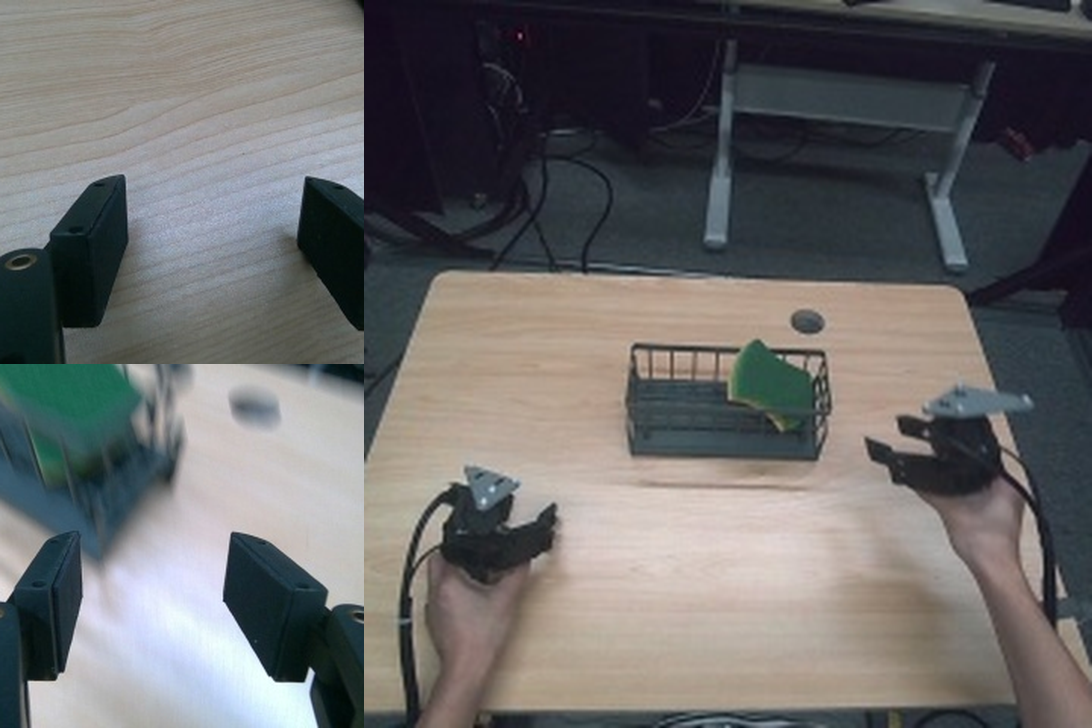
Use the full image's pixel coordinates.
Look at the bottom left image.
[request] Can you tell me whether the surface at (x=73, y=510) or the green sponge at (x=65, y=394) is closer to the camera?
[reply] The green sponge at (x=65, y=394).
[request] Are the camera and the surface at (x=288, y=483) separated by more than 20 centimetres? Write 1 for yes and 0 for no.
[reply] 1
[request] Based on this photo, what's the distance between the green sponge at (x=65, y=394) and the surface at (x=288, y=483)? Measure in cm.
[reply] Approximately 19.0 centimetres.
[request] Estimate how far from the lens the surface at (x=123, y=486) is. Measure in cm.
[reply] Approximately 21.8 centimetres.
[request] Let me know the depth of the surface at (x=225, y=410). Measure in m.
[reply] Approximately 0.331 metres.
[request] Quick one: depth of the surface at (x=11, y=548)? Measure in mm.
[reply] Approximately 213 millimetres.
